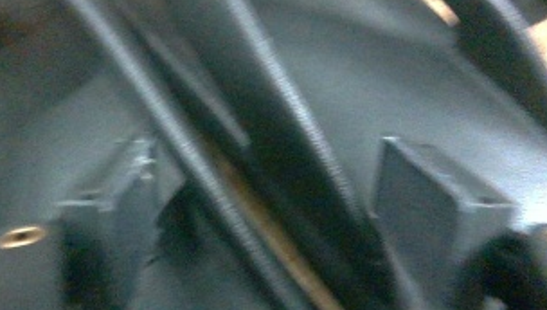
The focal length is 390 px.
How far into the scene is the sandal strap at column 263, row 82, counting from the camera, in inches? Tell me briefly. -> That's 3.9 inches.
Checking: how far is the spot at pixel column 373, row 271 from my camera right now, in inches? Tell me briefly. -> 3.8 inches from the camera.
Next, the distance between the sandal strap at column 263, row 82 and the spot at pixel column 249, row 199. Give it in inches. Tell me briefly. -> ~1.5 inches
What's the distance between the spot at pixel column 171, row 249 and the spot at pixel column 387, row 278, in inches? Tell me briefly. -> Just about 2.5 inches.
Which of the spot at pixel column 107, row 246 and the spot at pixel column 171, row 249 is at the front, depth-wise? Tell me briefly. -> Should be the spot at pixel column 107, row 246.
